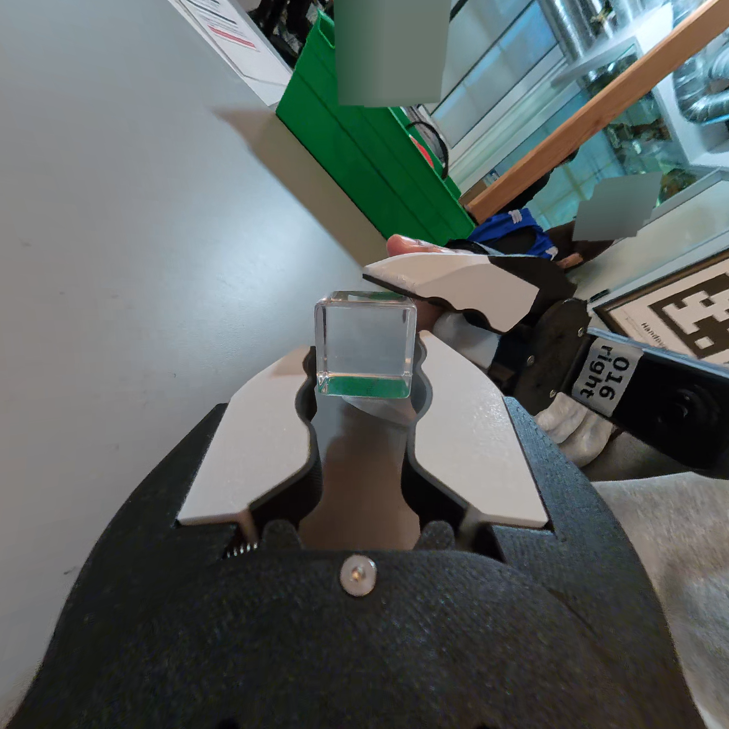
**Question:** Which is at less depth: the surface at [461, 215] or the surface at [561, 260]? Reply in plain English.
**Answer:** That would be the surface at [461, 215].

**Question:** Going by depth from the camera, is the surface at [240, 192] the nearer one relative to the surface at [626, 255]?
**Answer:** Yes.

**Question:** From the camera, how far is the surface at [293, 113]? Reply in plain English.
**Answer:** 1.2 ft from the camera.

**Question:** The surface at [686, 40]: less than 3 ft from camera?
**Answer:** No.

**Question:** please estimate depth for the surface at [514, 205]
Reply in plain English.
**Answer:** 8.8 ft or so.

